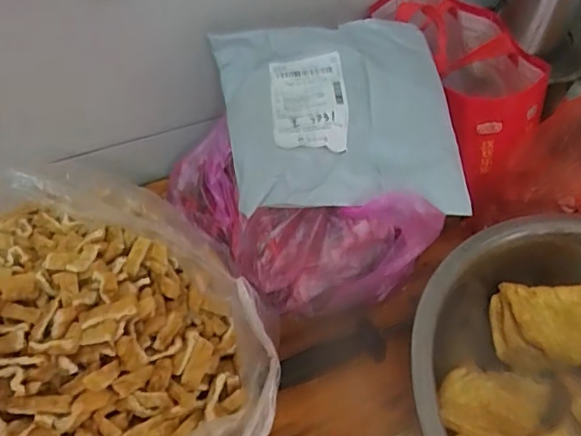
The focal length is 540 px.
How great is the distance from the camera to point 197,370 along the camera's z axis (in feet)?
1.583

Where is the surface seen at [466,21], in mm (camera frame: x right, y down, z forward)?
(226, -251, 695)

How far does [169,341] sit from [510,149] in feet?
1.440

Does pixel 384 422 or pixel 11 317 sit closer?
pixel 11 317

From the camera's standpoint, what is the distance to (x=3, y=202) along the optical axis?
465 mm

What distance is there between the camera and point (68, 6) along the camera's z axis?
551mm

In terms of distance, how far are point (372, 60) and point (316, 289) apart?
0.250 metres

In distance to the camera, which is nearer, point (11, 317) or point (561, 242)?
point (11, 317)

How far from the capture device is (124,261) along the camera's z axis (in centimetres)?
50.8

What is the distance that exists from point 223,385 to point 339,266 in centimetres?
15.3

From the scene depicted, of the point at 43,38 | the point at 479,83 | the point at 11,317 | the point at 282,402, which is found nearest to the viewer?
the point at 11,317

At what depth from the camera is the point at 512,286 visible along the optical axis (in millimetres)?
566

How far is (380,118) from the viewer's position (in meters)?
0.540

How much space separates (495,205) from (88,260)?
1.467ft

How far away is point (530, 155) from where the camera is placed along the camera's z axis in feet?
2.035

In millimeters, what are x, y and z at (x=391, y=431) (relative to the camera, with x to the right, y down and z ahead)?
(98, 206, 524)

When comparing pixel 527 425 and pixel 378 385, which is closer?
pixel 527 425

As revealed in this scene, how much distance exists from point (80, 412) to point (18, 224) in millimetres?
209

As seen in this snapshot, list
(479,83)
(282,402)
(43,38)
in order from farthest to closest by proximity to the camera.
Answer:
(479,83) > (43,38) > (282,402)

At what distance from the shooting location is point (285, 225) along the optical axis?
0.534 meters

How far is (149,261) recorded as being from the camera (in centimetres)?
52.0

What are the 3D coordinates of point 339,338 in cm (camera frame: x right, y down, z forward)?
(5.1, 12.3, 55.7)

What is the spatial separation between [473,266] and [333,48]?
275 millimetres
